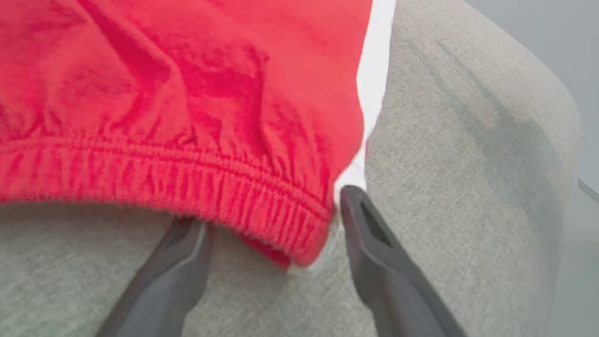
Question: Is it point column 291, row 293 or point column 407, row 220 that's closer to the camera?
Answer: point column 291, row 293

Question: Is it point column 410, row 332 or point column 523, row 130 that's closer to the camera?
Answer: point column 410, row 332

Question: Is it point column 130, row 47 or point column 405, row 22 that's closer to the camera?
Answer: point column 130, row 47

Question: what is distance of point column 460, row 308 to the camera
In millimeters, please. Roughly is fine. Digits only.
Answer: 144

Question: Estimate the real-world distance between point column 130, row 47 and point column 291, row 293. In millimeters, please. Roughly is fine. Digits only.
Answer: 92

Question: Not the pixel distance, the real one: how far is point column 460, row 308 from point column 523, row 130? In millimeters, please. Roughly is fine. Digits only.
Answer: 188

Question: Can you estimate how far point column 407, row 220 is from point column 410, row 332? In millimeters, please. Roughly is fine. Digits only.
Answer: 95

